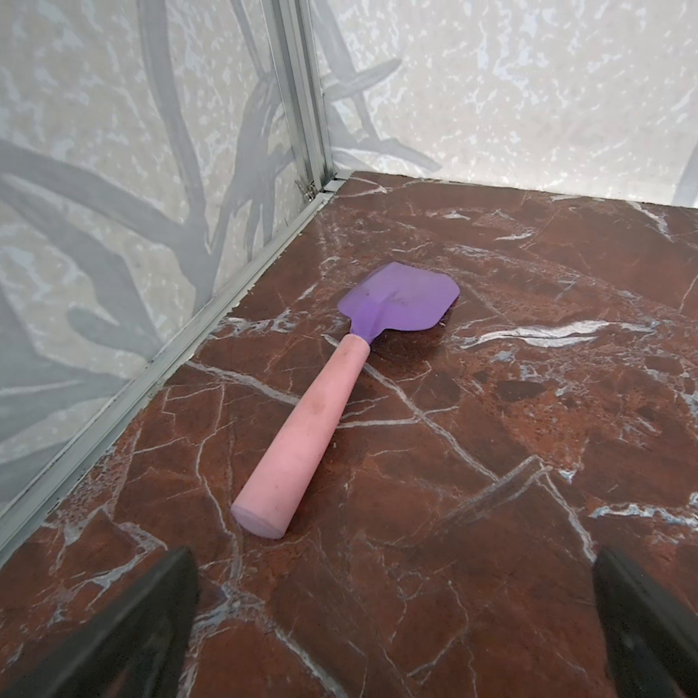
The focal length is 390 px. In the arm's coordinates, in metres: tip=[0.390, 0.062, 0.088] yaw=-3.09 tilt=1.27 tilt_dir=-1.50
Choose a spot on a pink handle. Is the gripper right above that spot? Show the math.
Pink handle: at (268, 500)
Where the gripper would land: (406, 653)
Gap right in the image ≈ -0.058 m
Gap up in the image ≈ 0.048 m
Image right, in the arm's axes = (cos(yaw), sin(yaw)) = (cos(-3.09), sin(-3.09)) = (-0.999, -0.052)
Image up, in the arm's axes = (-sin(yaw), cos(yaw)) = (0.052, -0.999)
Move = gap right * image right + gap up * image up = -0.058 * (-0.999, -0.052) + 0.048 * (0.052, -0.999) = (0.060, -0.045) m
New position = tip + move = (0.390, 0.062) + (0.060, -0.045) = (0.450, 0.017) m
Length of the move = sqrt(0.060^2 + (-0.045)^2) = 0.075 m
Lined up (within 0.02 m)? 0.075 >= 0.02, so no
